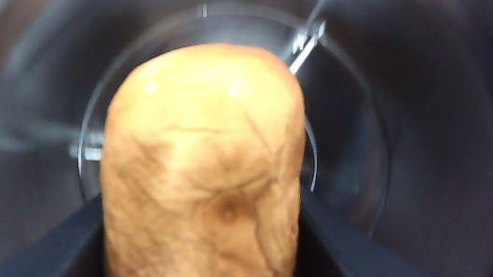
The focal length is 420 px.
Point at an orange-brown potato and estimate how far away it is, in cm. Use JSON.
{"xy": [204, 175], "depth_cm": 8.0}
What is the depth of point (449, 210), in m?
0.114
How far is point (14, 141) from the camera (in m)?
0.117
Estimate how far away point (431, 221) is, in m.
0.117
